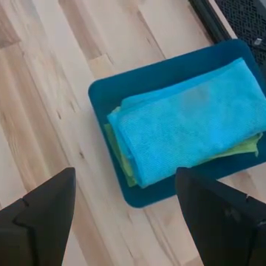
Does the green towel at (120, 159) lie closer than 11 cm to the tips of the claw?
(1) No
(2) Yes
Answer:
1
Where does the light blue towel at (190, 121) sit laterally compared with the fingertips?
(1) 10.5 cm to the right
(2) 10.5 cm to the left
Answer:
1
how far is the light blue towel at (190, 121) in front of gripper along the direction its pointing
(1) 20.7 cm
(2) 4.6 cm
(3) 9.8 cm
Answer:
1
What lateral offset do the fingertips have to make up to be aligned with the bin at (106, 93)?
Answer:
0.6 cm to the left.
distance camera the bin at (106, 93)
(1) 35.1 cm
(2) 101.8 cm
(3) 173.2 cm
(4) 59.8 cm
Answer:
1
